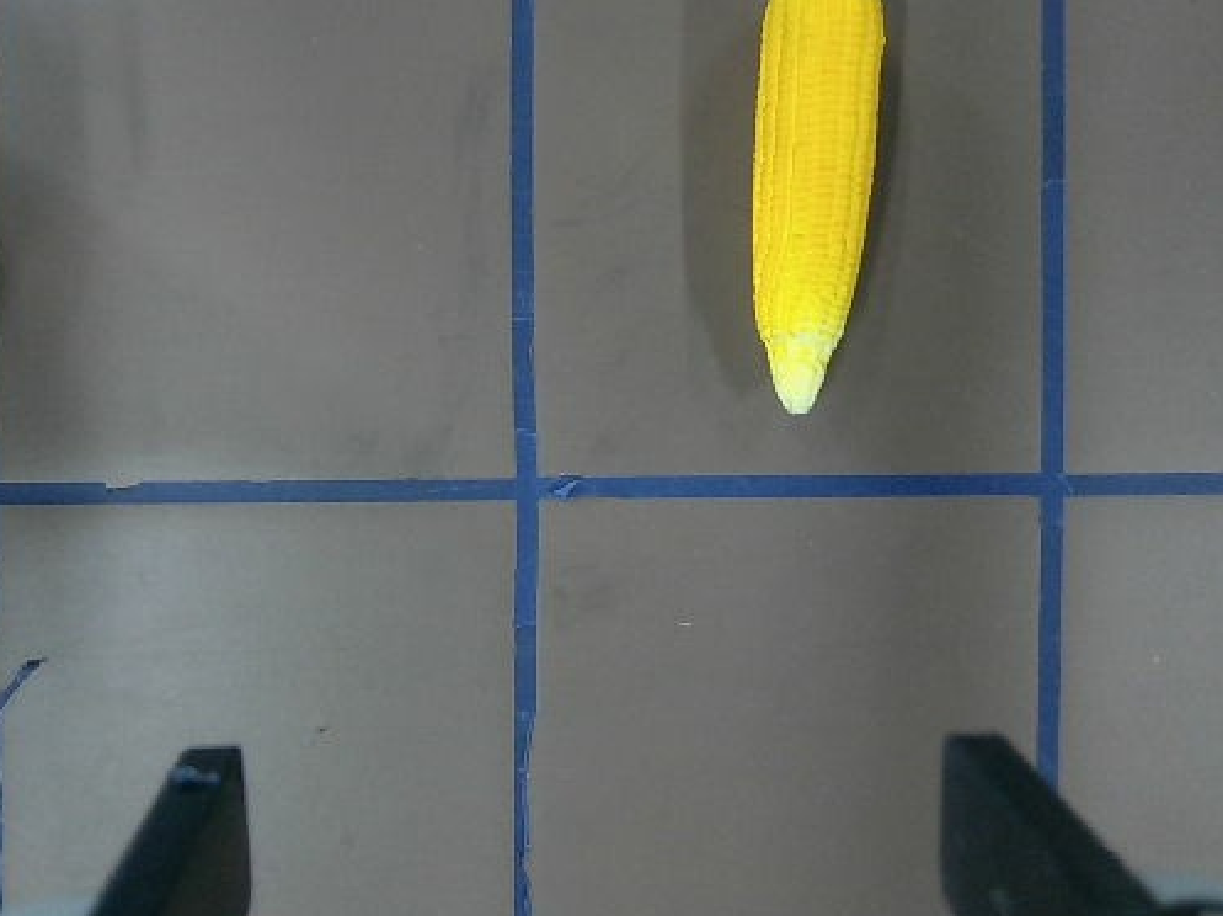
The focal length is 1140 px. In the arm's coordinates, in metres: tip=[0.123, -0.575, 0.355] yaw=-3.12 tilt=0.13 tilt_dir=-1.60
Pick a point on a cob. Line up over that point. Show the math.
Cob: at (823, 38)
Going straight down, the gripper lands at: (533, 507)
Error right in the picture ≈ 0.121 m
Error up in the picture ≈ 0.192 m
Picture right, in the arm's axes = (cos(yaw), sin(yaw)) = (cos(-3.12), sin(-3.12)) = (-1.000, -0.022)
Picture up, in the arm's axes = (-sin(yaw), cos(yaw)) = (0.022, -1.000)
Move = error right * picture right + error up * picture up = 0.121 * (-1.000, -0.022) + 0.192 * (0.022, -1.000) = (-0.117, -0.195) m
New position = tip + move = (0.123, -0.575) + (-0.117, -0.195) = (0.006, -0.770) m
Length of the move = sqrt((-0.117)^2 + (-0.195)^2) = 0.227 m
Lined up to begin with (within 0.02 m)? 0.227 >= 0.02, so no
